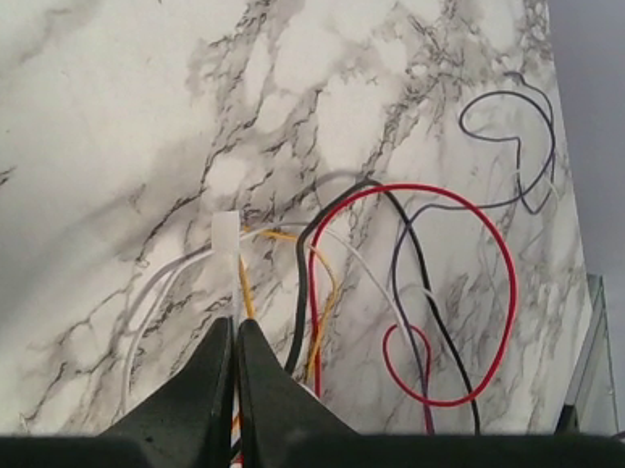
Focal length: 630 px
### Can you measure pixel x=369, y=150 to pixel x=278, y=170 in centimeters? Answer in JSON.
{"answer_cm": 7.4}

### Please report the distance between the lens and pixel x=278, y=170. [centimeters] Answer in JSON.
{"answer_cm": 23.8}

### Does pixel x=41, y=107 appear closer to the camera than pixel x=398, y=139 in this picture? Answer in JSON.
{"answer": true}

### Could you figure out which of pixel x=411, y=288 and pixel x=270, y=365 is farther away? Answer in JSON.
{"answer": "pixel x=411, y=288"}

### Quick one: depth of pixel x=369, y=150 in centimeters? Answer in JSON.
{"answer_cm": 29.9}

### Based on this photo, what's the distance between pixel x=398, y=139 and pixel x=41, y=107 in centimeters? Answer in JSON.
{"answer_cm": 20.4}

